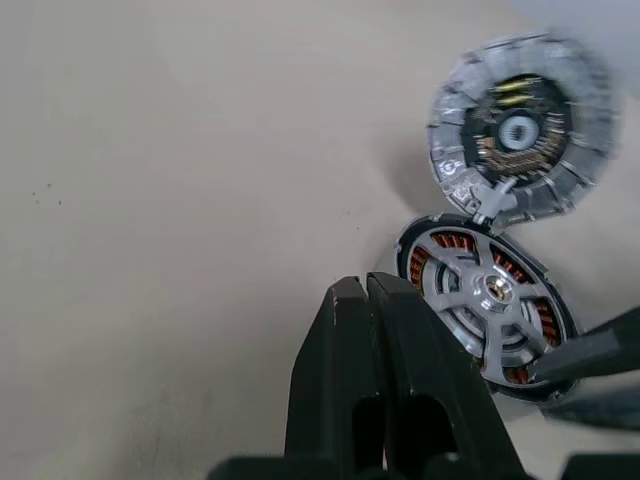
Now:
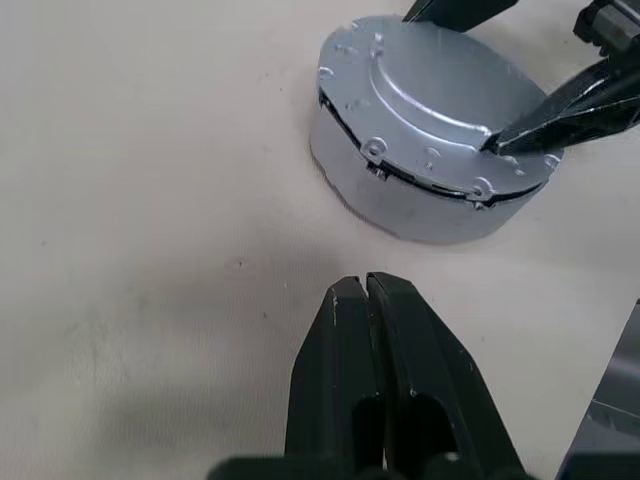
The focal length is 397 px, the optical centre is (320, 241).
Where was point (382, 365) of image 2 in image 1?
on the gripper
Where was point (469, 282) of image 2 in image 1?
hidden
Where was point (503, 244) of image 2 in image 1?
[527, 432]
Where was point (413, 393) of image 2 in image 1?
on the gripper
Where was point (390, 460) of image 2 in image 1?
on the gripper
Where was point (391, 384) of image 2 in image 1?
on the gripper
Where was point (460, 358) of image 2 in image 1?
on the gripper
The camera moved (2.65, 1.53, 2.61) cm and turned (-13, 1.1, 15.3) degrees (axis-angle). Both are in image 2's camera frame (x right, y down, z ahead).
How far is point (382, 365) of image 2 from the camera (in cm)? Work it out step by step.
Match in image 1: it moves with the camera, so can't triangulate
Estimated depth ≈ 6.7 cm
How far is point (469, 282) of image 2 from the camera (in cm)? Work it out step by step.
Match in image 1: hidden, so can't triangulate
Estimated depth ≈ 13.6 cm
